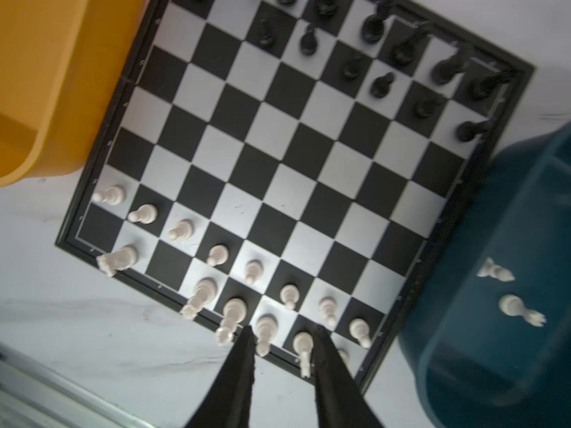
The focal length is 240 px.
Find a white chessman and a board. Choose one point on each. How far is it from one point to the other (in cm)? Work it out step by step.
White chessman: pixel (234, 308), depth: about 21.0 cm
Board: pixel (305, 171), depth: about 21.0 cm
Gap in the image plane: about 12.9 cm
Depth gap = 21.0 - 21.0 = 0.0 cm
Total distance = sqrt(gap in the image plane^2 + depth gap^2) = sqrt(12.9^2 + 0.0^2) = 12.9 cm
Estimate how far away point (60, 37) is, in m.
0.23
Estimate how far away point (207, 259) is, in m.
0.22
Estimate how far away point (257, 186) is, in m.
0.21
